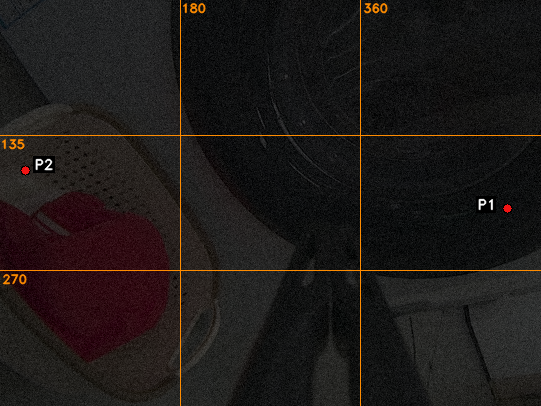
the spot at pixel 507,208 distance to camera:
399 millimetres
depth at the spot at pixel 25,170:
464 millimetres
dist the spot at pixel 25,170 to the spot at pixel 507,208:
509 millimetres
